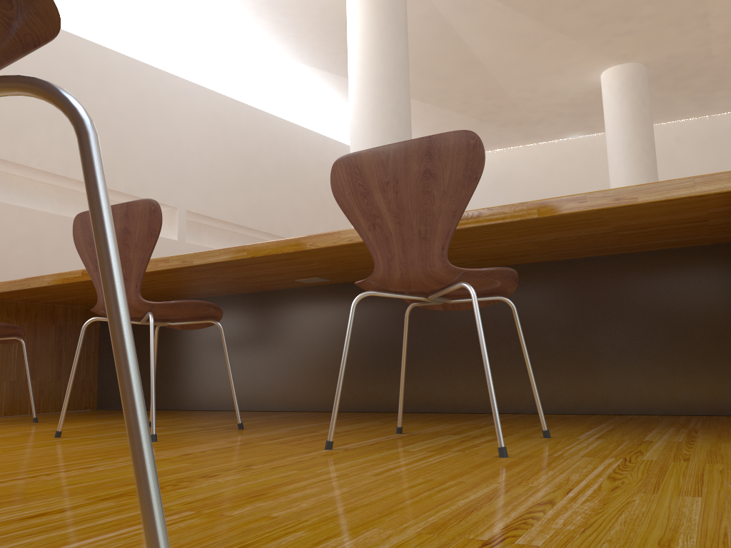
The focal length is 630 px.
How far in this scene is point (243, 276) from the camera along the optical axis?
2.53 meters

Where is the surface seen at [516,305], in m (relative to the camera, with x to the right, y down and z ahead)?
(0.57, 0.12, 2.40)

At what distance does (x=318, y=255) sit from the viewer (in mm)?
2104

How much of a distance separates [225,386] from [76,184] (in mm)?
2117

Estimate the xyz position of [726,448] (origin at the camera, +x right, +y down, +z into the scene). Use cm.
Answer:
(73, 35, 129)

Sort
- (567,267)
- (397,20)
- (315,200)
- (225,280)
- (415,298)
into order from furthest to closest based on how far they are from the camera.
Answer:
(315,200) → (397,20) → (225,280) → (567,267) → (415,298)

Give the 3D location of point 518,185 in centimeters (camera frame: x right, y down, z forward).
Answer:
(199, -114, 821)

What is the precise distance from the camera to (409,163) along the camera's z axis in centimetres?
142

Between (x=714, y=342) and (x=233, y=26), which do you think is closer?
(x=714, y=342)

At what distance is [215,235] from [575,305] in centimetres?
395

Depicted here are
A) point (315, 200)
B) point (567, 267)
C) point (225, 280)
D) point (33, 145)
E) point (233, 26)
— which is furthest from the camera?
point (315, 200)

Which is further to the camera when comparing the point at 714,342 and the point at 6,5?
the point at 714,342

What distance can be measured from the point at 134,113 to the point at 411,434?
3812 millimetres

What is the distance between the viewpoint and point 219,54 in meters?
5.75

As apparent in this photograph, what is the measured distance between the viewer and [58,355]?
10.8 feet

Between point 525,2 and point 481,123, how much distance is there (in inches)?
96.1

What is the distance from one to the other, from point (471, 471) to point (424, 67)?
5.55 metres

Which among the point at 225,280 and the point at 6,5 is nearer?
the point at 6,5

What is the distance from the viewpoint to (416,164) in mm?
1414

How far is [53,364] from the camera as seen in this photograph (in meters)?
3.27

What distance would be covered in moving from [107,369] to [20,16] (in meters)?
3.42

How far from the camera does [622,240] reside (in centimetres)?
200

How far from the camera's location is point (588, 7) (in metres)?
5.15
